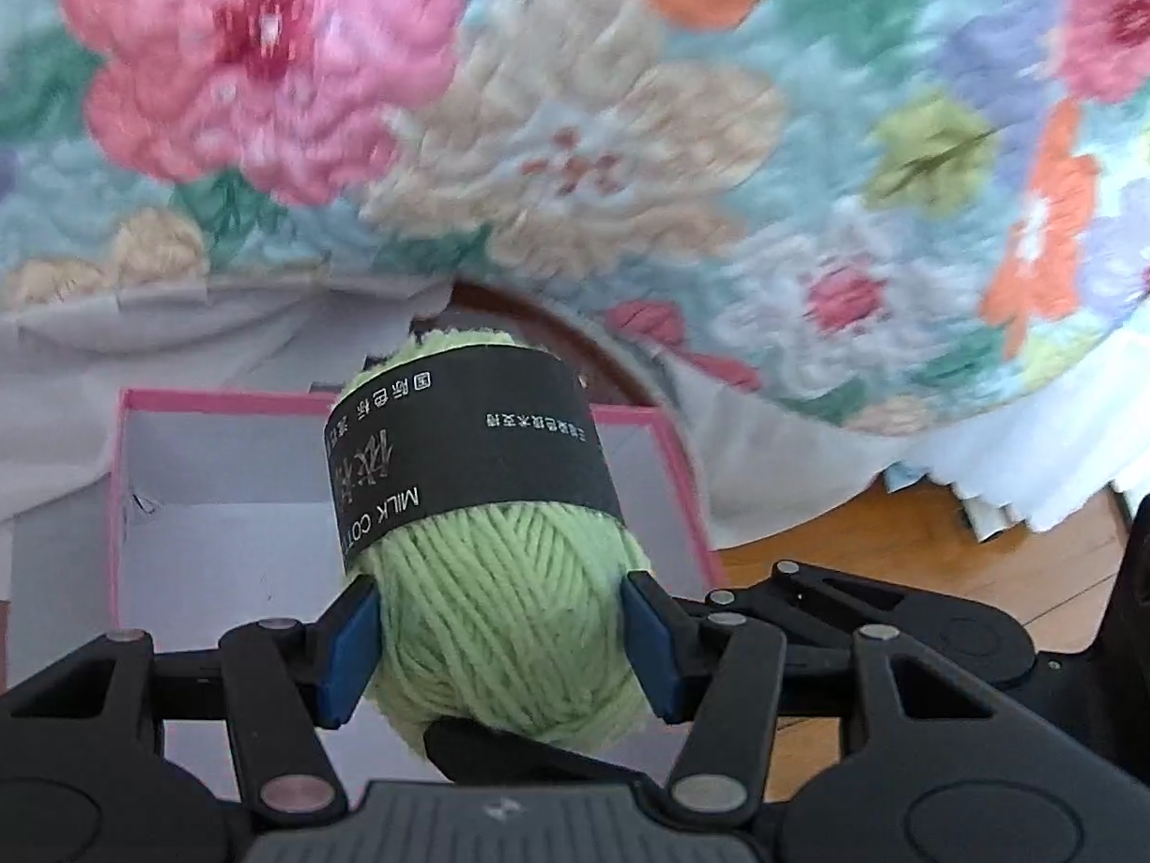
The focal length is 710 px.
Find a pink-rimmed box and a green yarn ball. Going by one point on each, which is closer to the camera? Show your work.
Pink-rimmed box: at (222, 519), depth ≈ 35.5 cm
Green yarn ball: at (499, 600), depth ≈ 12.5 cm
Comparison: 12.5 < 35.5
Closer to the camera: green yarn ball
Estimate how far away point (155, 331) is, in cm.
31.0
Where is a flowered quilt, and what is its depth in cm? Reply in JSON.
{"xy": [865, 133], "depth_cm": 23.8}
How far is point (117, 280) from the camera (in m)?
0.277
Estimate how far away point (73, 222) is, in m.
0.248
